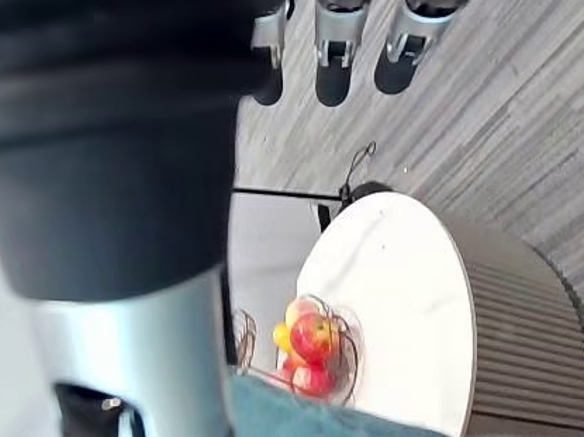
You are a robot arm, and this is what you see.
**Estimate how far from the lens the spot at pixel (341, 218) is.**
That's 81 cm.

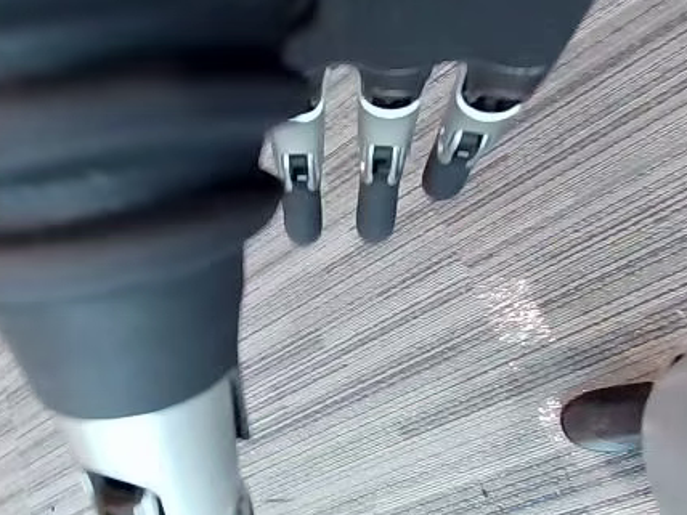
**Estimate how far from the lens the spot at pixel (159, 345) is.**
That's 7 cm.

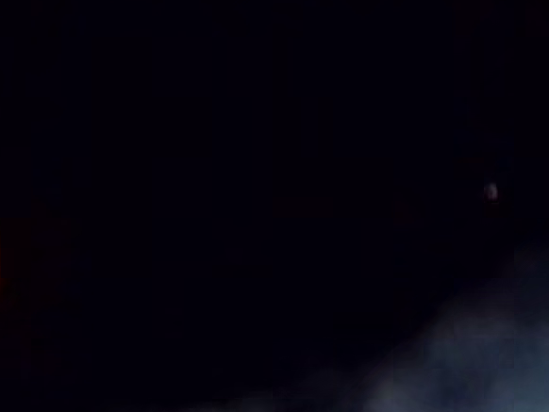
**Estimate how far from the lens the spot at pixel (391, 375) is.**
That's 5 cm.

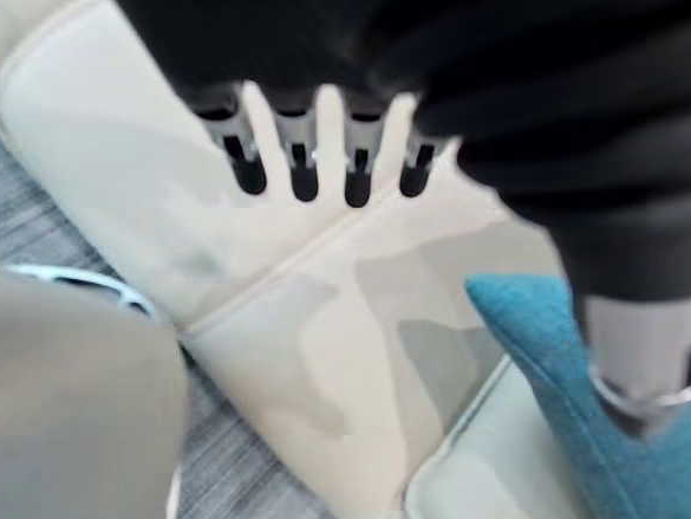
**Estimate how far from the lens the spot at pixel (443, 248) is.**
That's 26 cm.

